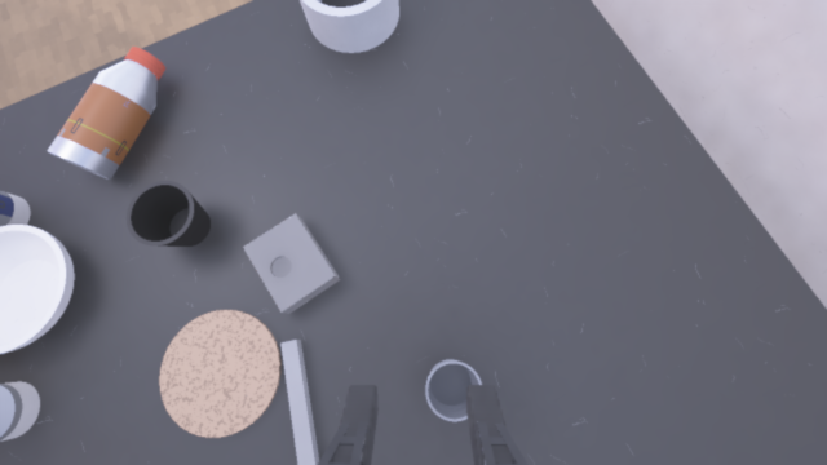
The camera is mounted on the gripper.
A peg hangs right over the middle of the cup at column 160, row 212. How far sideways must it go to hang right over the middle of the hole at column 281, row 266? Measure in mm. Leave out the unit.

101

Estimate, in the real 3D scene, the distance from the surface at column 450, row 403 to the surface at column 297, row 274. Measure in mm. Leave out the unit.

159

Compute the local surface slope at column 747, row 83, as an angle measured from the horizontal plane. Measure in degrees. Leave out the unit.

90

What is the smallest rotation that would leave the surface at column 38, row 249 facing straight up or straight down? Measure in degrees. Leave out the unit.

35

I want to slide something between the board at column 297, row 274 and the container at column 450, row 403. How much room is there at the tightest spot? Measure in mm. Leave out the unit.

105

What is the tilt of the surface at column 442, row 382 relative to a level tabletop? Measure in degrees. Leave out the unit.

0

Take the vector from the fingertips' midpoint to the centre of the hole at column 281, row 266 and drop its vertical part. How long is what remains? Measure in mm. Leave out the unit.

140

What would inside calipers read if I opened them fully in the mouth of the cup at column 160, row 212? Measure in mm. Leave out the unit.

47

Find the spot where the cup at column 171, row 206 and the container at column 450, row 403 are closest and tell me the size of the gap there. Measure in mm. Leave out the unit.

218

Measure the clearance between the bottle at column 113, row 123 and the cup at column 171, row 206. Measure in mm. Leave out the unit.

55

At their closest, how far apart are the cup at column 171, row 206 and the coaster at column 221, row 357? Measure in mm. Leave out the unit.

61

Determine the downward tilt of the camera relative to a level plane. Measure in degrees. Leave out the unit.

75

